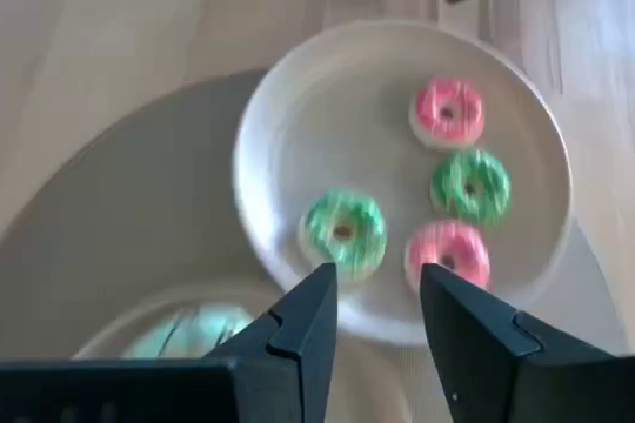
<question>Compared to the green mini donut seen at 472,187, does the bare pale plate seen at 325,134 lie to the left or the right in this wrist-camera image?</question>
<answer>Left.</answer>
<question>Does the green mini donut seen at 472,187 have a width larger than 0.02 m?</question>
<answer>Yes.</answer>
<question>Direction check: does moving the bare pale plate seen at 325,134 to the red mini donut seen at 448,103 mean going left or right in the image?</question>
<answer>Right.</answer>
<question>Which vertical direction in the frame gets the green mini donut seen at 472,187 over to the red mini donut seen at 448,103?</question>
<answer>Up.</answer>
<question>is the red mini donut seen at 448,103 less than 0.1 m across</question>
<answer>Yes.</answer>
